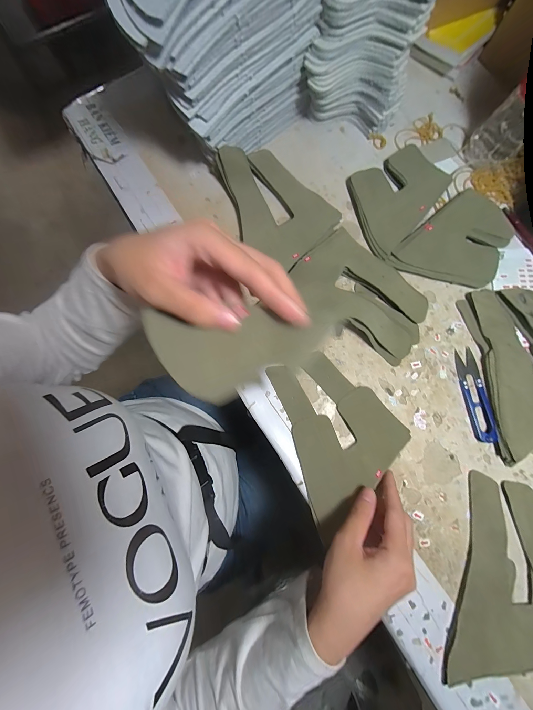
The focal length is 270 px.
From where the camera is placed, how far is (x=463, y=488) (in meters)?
0.290

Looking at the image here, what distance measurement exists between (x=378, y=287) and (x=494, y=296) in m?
0.143

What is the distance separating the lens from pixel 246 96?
0.292 metres

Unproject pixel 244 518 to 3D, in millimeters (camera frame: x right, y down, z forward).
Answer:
(-34, 262, 436)

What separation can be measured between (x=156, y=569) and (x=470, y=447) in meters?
0.321

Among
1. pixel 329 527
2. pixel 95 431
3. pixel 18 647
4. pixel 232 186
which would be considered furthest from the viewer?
pixel 232 186

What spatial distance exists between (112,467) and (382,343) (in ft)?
0.927

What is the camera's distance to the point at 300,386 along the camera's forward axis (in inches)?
12.21

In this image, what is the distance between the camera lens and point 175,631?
171 mm

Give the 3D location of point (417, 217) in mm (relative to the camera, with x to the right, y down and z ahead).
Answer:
(188, -171, 340)

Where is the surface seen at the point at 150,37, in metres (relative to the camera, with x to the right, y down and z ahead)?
(-0.086, -0.237, 0.204)

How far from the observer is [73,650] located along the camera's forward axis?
13.6 centimetres

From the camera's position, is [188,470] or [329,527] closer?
[329,527]

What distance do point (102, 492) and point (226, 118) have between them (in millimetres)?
372

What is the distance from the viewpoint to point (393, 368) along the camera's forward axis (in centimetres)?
31.8

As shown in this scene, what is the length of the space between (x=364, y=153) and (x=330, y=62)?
0.350 ft

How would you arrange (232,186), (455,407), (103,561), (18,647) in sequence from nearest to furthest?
(18,647) → (103,561) → (455,407) → (232,186)

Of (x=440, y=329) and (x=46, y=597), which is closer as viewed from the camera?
(x=46, y=597)

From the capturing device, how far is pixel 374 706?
46.5 cm

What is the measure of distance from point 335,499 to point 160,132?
1.726ft

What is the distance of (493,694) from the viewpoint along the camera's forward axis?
0.255 m

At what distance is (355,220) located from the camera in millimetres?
354

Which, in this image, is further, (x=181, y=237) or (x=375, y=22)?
(x=375, y=22)
